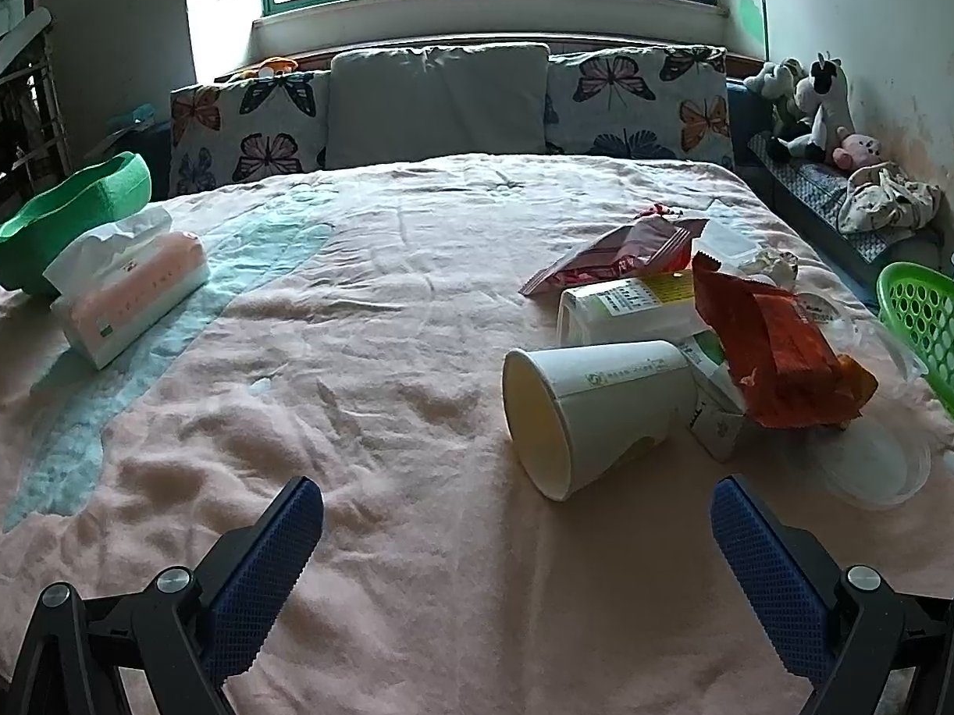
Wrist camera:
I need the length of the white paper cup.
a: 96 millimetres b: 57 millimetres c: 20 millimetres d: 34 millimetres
a
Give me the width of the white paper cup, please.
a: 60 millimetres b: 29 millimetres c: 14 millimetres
a
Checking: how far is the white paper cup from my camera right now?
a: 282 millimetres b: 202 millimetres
b
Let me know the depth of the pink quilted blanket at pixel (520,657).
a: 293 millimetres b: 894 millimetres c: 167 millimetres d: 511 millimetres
c
